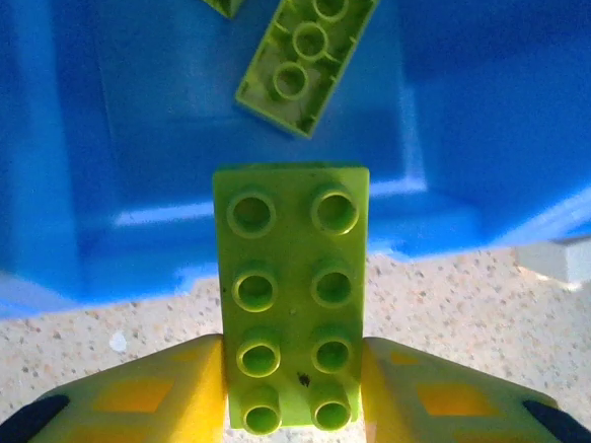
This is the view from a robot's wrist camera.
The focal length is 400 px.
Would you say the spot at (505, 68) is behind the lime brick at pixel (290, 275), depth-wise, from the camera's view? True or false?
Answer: True
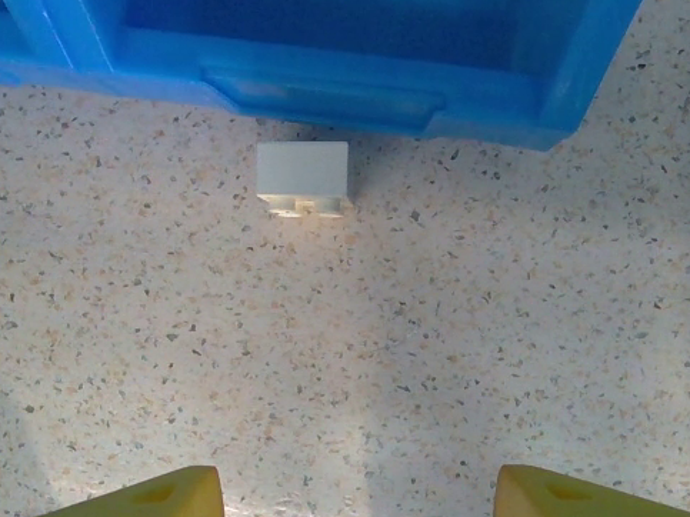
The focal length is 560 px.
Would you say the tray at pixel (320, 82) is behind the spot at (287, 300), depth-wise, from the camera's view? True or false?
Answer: False
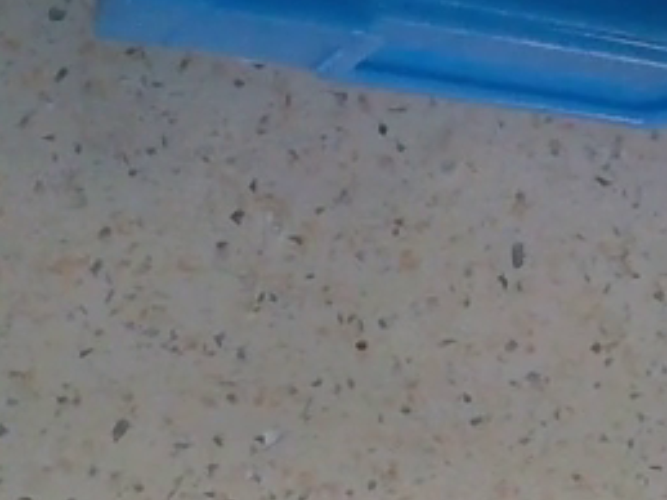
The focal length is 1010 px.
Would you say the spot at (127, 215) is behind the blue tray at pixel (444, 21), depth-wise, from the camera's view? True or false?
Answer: True
